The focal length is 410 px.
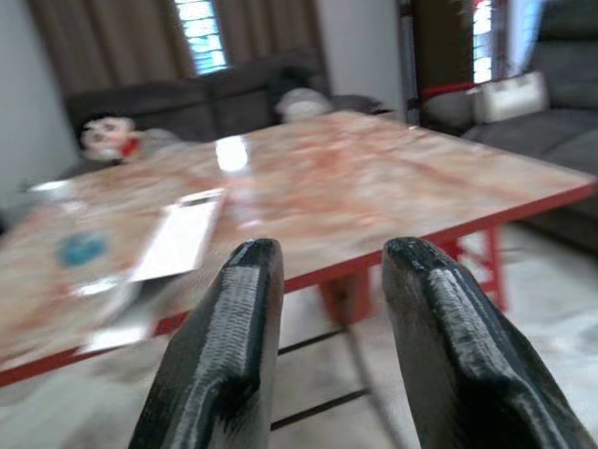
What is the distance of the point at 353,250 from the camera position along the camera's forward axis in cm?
47.0

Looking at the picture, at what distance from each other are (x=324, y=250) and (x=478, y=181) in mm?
259

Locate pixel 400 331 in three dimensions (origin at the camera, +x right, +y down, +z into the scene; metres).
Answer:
(0.022, 0.023, 0.089)

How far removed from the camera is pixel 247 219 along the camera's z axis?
60.6 cm

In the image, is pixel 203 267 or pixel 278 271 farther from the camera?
pixel 203 267

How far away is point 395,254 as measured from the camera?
0.294ft

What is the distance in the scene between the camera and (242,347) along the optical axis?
0.193 ft

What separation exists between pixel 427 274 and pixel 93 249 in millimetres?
496

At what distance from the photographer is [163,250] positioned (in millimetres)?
496

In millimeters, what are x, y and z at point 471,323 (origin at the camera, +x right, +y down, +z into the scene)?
(26, 15, 62)

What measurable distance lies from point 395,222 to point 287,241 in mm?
136

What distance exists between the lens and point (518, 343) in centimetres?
6.0

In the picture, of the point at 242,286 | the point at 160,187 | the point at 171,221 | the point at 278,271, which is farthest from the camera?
the point at 160,187

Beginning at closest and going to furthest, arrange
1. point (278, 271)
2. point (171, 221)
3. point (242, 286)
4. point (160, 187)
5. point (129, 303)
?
1. point (242, 286)
2. point (278, 271)
3. point (129, 303)
4. point (171, 221)
5. point (160, 187)

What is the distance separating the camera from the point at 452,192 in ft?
1.83

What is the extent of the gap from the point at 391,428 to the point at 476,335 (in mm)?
1112

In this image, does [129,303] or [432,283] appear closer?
[432,283]

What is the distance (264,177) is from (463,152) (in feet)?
1.21

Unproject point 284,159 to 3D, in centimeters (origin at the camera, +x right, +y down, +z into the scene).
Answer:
(-3.1, -14.1, 88.4)

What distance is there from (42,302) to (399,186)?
50.3 cm

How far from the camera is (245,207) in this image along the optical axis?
65.8 cm

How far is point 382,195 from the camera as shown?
0.59 m

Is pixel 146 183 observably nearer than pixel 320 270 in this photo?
No
